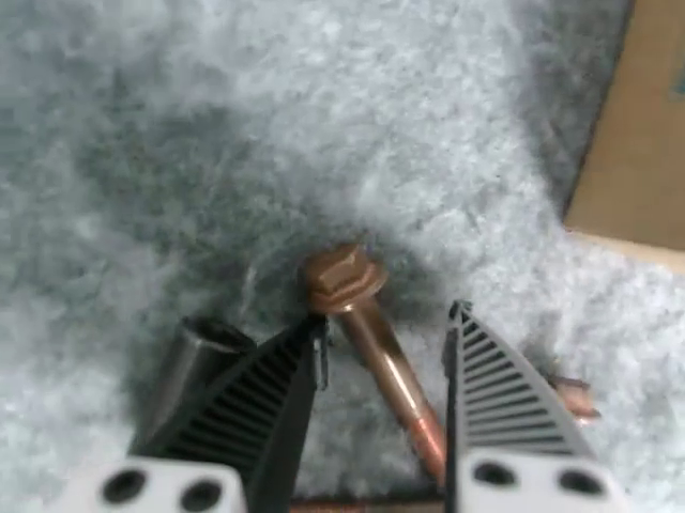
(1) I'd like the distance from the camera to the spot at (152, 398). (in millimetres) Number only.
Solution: 102
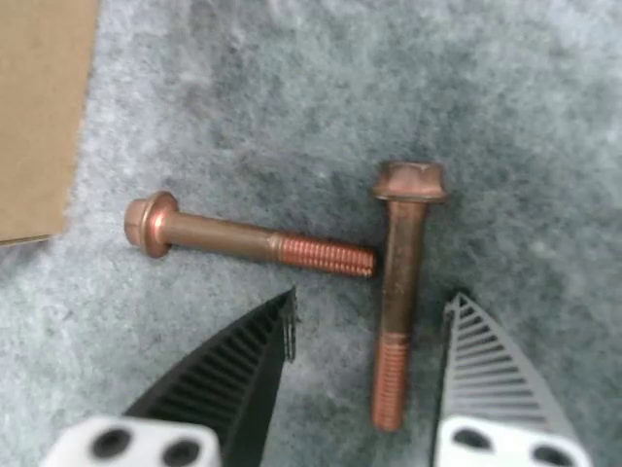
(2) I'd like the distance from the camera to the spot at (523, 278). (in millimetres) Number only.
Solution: 119
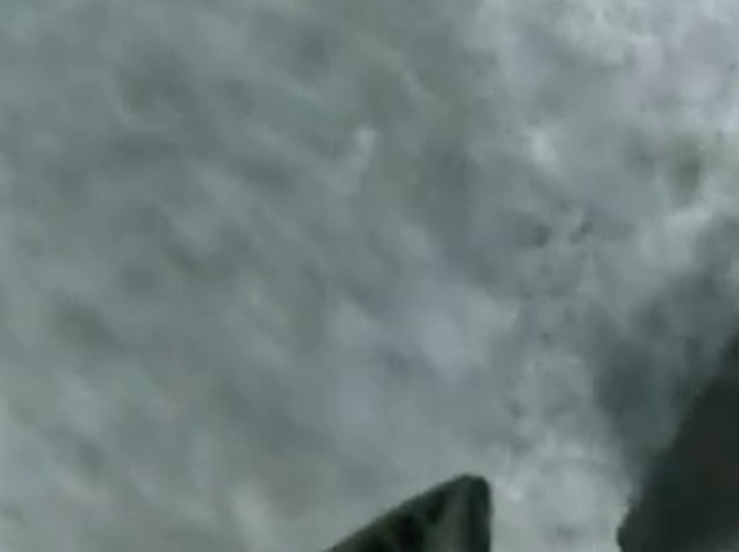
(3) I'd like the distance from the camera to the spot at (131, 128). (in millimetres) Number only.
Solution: 157
